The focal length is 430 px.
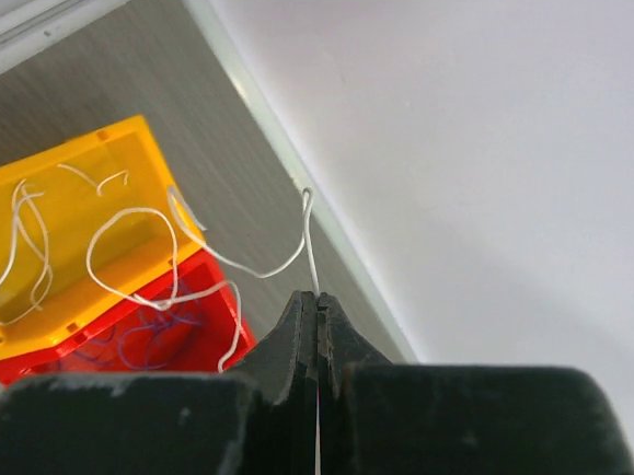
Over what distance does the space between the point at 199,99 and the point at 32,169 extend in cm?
20.3

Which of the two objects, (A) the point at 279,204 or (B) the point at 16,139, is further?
(A) the point at 279,204

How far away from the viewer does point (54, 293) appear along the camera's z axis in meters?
0.37

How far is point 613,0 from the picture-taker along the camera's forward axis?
26.9 cm

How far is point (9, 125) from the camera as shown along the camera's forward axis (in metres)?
0.34

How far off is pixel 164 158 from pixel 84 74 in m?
0.10

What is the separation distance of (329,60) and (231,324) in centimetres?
27.7

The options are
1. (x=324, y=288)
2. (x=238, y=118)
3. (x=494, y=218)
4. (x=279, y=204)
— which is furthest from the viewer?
(x=324, y=288)

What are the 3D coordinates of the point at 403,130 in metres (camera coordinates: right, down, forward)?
(0.088, -0.109, 0.440)

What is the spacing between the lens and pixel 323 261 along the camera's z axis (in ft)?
1.96

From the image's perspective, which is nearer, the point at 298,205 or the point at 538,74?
the point at 538,74

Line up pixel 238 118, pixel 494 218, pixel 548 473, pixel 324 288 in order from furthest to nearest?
pixel 324 288 → pixel 238 118 → pixel 494 218 → pixel 548 473

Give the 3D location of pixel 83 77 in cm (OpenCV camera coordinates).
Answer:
(-20.1, -13.8, 37.5)

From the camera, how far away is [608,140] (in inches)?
12.97

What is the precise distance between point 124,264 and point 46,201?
7.9 centimetres

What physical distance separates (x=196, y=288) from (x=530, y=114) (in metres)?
0.33

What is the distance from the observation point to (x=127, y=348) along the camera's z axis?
0.41 m

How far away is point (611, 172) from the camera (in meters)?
0.34

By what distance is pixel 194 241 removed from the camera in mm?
372

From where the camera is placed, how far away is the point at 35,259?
0.36 meters

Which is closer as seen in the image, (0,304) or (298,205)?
(0,304)

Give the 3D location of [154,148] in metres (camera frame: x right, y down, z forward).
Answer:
(-0.128, -0.070, 0.342)

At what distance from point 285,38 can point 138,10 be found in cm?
13.9
